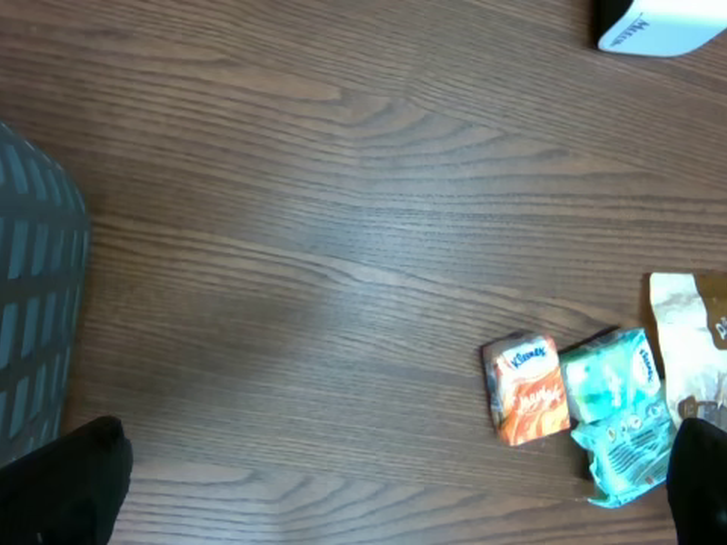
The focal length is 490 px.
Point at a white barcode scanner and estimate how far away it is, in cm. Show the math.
Location: (653, 28)
Opposite edges: (600, 28), (726, 28)
Apparent size = 726 - 600 = 126 px
True size ≈ 9.1 cm
Distance from the camera = focal length × true size / apparent size = 490 × 9.1 / 126 = 35.4 cm
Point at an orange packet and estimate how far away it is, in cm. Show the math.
Location: (524, 383)
Opposite edges: (514, 337), (535, 437)
Apparent size = √((535 - 514)² + (437 - 337)²) = 102 px
True size ≈ 7.8 cm
Distance from the camera = focal length × true size / apparent size = 490 × 7.8 / 102 = 37.5 cm
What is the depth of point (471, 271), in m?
0.38
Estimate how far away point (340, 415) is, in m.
0.37
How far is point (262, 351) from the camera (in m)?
0.35
